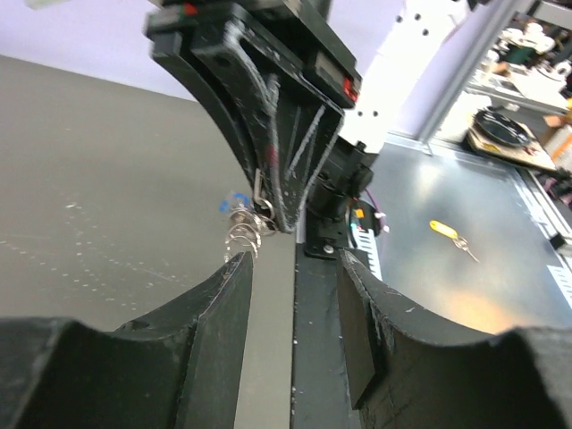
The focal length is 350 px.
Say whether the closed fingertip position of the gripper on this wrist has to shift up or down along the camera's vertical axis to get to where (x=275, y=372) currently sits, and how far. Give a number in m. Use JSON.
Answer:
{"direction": "down", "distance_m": 0.156}

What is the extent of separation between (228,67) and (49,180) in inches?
18.19

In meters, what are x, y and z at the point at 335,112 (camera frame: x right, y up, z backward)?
(0.026, 0.059, -0.199)

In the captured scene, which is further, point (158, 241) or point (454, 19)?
point (158, 241)

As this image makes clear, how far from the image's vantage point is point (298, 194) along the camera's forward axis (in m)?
0.213

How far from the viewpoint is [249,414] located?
35.2 centimetres

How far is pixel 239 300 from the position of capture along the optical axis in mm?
114

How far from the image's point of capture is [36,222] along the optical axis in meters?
0.435

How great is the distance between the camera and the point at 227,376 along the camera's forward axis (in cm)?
9.7

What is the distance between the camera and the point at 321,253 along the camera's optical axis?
1.671 ft

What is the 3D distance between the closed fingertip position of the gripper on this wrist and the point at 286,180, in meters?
0.063

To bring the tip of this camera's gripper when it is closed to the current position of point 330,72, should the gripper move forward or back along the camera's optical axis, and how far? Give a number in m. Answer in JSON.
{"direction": "forward", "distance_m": 0.023}

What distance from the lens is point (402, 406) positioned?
0.211 feet

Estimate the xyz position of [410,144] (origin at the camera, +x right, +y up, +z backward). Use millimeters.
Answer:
(276, 163, -801)

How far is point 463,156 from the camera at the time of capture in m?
0.822

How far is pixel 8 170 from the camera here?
47.8cm

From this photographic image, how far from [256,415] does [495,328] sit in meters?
0.365

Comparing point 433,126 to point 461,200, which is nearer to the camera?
point 461,200

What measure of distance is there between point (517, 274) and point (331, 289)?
1.150 ft

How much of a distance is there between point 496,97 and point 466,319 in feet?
3.046

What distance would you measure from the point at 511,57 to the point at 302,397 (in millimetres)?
1385

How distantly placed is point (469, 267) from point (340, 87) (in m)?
0.499

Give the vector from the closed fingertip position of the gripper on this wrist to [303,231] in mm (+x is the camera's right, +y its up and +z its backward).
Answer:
(19, -7, -387)

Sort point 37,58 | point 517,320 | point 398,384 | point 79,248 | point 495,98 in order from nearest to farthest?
point 398,384 → point 79,248 → point 517,320 → point 37,58 → point 495,98

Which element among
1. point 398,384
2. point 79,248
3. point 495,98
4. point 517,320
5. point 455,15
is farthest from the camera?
point 495,98

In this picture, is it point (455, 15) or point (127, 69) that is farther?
point (127, 69)

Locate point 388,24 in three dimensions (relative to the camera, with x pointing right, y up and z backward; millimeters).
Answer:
(187, 365, -663)
